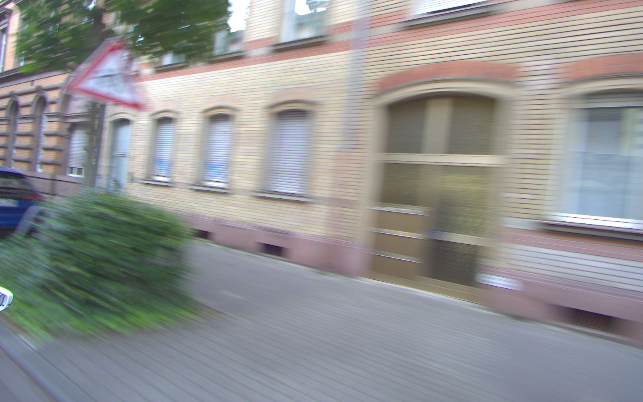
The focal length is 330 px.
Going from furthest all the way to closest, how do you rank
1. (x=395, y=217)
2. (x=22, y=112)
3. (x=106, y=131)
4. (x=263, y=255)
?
(x=22, y=112) → (x=106, y=131) → (x=263, y=255) → (x=395, y=217)

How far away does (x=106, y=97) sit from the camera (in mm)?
3612

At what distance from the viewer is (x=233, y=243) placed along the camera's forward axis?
8.10 meters

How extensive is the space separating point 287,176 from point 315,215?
1258mm

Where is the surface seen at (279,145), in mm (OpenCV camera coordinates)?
(-1047, -1466, 7874)

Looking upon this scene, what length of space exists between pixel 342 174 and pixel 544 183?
11.1 ft

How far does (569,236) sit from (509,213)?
2.66 ft

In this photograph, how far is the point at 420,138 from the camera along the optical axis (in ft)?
20.2

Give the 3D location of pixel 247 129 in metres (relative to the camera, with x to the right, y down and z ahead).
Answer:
(-1.87, -1.93, 8.18)

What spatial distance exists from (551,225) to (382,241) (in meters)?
2.74

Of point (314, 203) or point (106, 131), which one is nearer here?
point (314, 203)

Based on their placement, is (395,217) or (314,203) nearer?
(395,217)

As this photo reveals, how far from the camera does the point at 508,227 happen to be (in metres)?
5.16

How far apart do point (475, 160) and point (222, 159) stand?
6229 millimetres

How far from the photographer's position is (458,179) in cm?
577

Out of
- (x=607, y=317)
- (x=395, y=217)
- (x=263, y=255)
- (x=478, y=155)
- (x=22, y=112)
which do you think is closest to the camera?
(x=607, y=317)

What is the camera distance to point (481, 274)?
5.53 meters

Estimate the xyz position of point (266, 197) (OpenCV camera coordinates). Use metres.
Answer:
(-1.31, -0.29, 7.67)

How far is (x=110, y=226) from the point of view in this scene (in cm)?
339

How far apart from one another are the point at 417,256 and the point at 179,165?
7087mm

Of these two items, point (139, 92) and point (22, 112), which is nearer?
point (139, 92)

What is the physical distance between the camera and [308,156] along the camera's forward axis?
7.21 meters

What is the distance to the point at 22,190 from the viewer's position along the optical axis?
18.9ft
